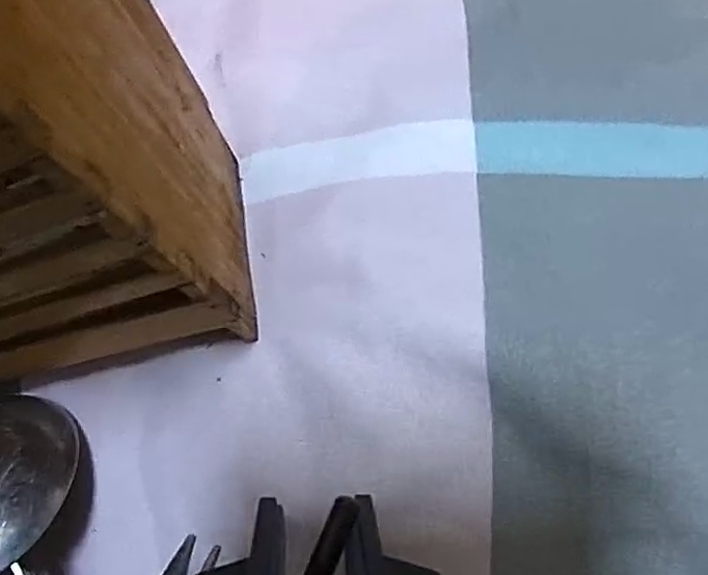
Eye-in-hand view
- depth to the point at (517, 549): 11.4 cm
- depth at the checked cloth seen at (619, 306): 12.8 cm
- camera range to the point at (194, 546): 12.7 cm
- estimated depth of the point at (216, 461): 13.4 cm
- depth of the point at (700, 556): 10.6 cm
- lens-to-point at (474, 338) distance: 13.2 cm
